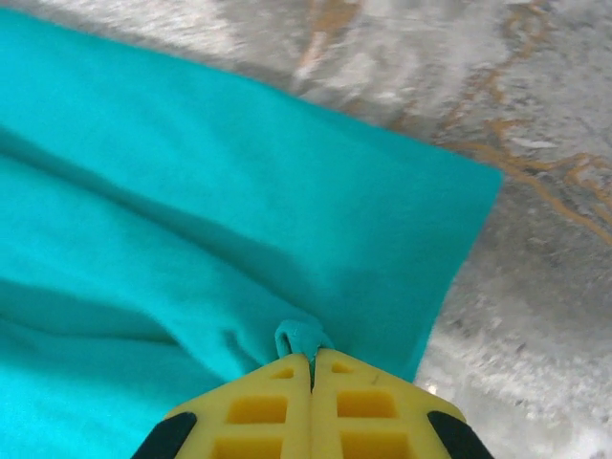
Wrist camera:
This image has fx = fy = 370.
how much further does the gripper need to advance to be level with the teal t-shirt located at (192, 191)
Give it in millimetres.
~42 mm
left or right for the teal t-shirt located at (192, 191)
left
